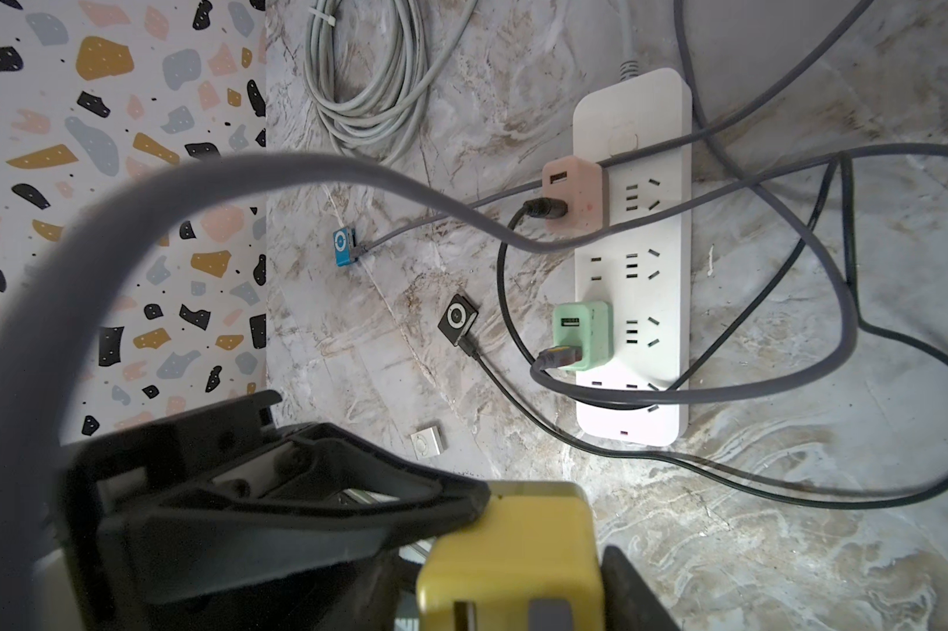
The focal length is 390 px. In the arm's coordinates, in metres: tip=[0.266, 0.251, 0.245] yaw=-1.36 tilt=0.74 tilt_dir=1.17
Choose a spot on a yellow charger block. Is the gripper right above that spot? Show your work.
Yellow charger block: at (522, 556)
Spot straight below the gripper: (683, 413)
Error right in the image ≈ 0.007 m (measured parallel to the ground, though from here the point appears left of the landing spot)
Error up in the image ≈ 0.006 m (measured parallel to the ground, though from here the point appears below the landing spot)
Image right, in the arm's axes = (cos(yaw), sin(yaw)) = (cos(-1.36), sin(-1.36)) = (0.209, -0.978)
Image up, in the arm's axes = (-sin(yaw), cos(yaw)) = (0.978, 0.209)
Move = error right × image right + error up × image up = 0.007 × (0.209, -0.978) + 0.006 × (0.978, 0.209) = (0.007, -0.006) m
Target = tip + move = (0.266, 0.251) + (0.007, -0.006) = (0.273, 0.245) m
Distance to move = √(0.007² + (-0.006)²) = 0.009 m
Lined up (within 0.02 m)? 0.009 < 0.02, so yes
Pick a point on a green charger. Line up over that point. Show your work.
Green charger: at (580, 321)
Spot straight below the gripper: (683, 413)
Error right in the image ≈ -0.050 m
Error up in the image ≈ 0.056 m
Image right, in the arm's axes = (cos(yaw), sin(yaw)) = (cos(-1.36), sin(-1.36)) = (0.209, -0.978)
Image up, in the arm's axes = (-sin(yaw), cos(yaw)) = (0.978, 0.209)
Move = error right × image right + error up × image up = -0.050 × (0.209, -0.978) + 0.056 × (0.978, 0.209) = (0.044, 0.061) m
Target = tip + move = (0.266, 0.251) + (0.044, 0.061) = (0.310, 0.312) m
Distance to move = √(0.044² + 0.061²) = 0.075 m
Lined up before moving (within 0.02 m)? 0.075 ≥ 0.02, so no
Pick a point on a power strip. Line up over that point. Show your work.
Power strip: at (635, 267)
Spot straight below the gripper: (683, 413)
Error right in the image ≈ -0.032 m
Error up in the image ≈ 0.090 m
Image right, in the arm's axes = (cos(yaw), sin(yaw)) = (cos(-1.36), sin(-1.36)) = (0.209, -0.978)
Image up, in the arm's axes = (-sin(yaw), cos(yaw)) = (0.978, 0.209)
Move = error right × image right + error up × image up = -0.032 × (0.209, -0.978) + 0.090 × (0.978, 0.209) = (0.081, 0.050) m
Target = tip + move = (0.266, 0.251) + (0.081, 0.050) = (0.347, 0.301) m
Distance to move = √(0.081² + 0.050²) = 0.095 m
Lined up before moving (within 0.02 m)? 0.095 ≥ 0.02, so no
